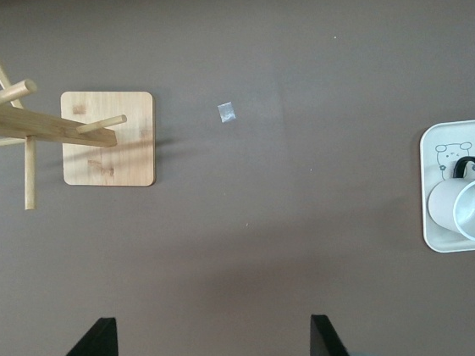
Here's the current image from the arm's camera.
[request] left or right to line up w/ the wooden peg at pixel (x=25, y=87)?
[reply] Left
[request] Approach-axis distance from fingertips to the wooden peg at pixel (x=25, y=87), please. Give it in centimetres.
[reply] Approx. 8.3cm
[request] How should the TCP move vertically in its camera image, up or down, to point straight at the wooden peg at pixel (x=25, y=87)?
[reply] Up
